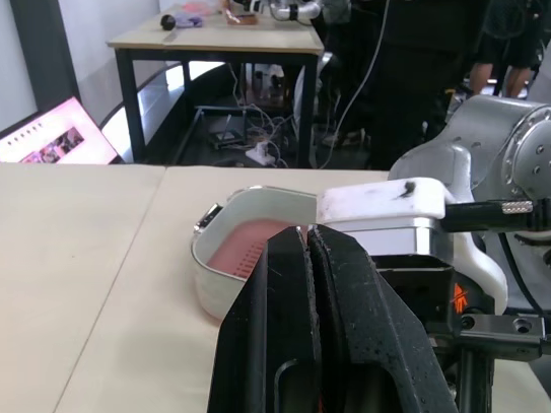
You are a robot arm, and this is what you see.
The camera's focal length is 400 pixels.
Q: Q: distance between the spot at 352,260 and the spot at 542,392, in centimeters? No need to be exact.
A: 35
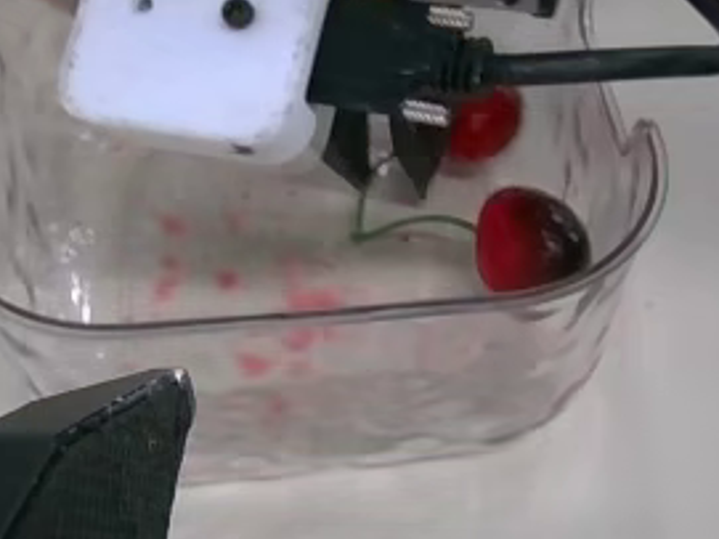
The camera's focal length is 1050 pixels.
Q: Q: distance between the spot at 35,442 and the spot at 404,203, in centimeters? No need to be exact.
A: 23
